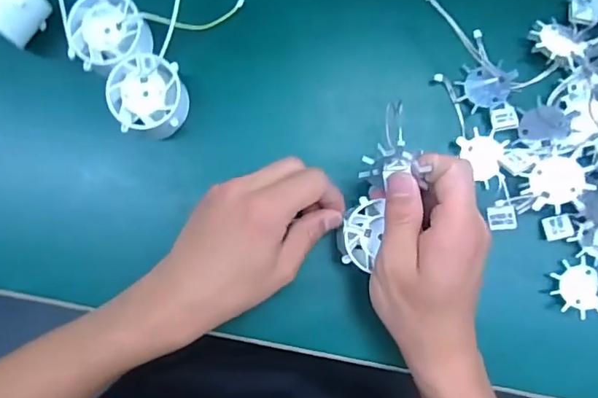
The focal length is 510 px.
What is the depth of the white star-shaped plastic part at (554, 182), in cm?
32.8
